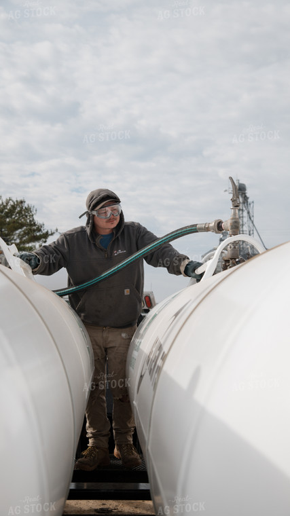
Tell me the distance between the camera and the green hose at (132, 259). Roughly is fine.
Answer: Approximately 418 centimetres.
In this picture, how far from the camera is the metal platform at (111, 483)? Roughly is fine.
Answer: Approximately 371 centimetres.
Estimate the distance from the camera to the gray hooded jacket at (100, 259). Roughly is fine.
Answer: Approximately 449 centimetres.
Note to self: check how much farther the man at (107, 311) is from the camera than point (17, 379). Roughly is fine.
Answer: Approximately 208 centimetres.
